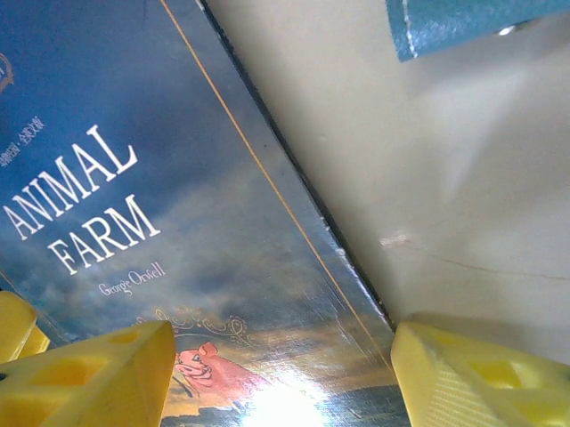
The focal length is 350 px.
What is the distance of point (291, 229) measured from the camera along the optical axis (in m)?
0.08

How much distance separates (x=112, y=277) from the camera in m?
0.12

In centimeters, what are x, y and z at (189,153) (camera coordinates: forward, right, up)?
(8.2, -2.2, 1.4)

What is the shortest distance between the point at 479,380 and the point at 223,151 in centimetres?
6.8

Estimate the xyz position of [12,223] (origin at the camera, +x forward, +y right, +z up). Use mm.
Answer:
(120, -94, -4)

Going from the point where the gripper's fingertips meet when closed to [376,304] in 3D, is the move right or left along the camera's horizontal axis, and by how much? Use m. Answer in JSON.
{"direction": "right", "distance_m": 0.023}

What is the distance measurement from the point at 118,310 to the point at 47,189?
49 mm

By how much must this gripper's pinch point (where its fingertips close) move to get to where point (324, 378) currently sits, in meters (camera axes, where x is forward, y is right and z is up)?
(0.013, 0.011, -0.017)

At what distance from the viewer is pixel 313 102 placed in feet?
0.25

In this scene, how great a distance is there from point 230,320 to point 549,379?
7.9 cm

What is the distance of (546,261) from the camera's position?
0.241 feet

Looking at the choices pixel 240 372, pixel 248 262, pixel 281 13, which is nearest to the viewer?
pixel 281 13

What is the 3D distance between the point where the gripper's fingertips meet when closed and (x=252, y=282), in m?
0.02

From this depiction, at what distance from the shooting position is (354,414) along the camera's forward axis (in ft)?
0.37

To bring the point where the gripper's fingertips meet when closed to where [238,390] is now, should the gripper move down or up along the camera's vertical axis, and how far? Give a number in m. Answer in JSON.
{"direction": "down", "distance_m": 0.032}

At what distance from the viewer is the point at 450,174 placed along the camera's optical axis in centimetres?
7.2

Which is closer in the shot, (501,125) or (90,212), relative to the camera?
(501,125)

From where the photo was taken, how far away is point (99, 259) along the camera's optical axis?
0.11 m

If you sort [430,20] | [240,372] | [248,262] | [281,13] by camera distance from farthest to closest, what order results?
[240,372] > [248,262] > [281,13] > [430,20]

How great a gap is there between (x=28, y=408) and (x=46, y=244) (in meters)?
0.07

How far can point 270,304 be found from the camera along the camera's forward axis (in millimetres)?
98

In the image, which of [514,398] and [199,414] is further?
[199,414]

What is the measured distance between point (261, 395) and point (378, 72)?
113 mm

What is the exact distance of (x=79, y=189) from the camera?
0.10 m

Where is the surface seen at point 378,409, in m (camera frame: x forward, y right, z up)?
(0.107, 0.030, -0.061)

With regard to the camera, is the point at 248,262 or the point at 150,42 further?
the point at 248,262
